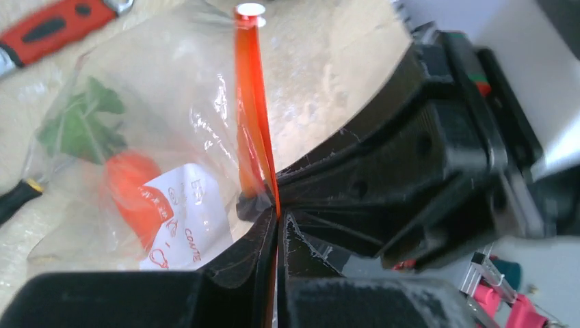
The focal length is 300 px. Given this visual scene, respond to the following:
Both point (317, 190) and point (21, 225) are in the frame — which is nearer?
point (317, 190)

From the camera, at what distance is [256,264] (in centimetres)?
8.0

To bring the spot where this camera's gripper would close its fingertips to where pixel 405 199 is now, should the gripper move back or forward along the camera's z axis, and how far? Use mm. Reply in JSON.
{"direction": "back", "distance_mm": 43}

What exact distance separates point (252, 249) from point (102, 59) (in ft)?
1.07

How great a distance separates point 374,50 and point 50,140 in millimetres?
495

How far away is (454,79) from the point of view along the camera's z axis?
9.8 cm

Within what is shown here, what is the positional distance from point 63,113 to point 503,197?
0.37 metres

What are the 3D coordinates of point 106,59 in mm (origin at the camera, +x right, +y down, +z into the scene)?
(-203, -115, 317)

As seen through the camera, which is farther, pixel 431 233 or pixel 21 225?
pixel 21 225

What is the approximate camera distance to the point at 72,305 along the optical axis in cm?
3.0

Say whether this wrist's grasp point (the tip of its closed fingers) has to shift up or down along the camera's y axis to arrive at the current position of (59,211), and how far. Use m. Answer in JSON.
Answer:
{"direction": "down", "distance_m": 0.024}

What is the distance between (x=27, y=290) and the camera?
32 mm

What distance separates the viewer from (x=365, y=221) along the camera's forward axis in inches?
5.52

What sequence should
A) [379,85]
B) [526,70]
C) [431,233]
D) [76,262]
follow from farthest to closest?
[379,85], [76,262], [431,233], [526,70]

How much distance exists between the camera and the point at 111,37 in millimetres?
318

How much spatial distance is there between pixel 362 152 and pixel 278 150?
0.32 meters

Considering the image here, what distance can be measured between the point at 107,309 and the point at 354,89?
20.58 inches

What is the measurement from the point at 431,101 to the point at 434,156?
2.1 centimetres

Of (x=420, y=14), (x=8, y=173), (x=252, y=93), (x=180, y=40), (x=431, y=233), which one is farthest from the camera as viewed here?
(x=420, y=14)

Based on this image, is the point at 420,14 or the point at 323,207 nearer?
the point at 323,207

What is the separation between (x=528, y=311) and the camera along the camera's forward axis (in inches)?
33.95

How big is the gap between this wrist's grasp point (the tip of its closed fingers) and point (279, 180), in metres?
0.02

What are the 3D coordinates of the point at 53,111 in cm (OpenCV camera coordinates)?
(-24.3, -5.5, 29.4)

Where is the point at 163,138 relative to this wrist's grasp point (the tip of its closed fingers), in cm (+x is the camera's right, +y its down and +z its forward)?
(-15.1, -5.7, 20.8)

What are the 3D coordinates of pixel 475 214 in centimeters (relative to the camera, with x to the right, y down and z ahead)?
(6.4, 1.8, 10.4)

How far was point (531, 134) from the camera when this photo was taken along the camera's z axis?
78 millimetres

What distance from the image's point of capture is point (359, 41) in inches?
20.23
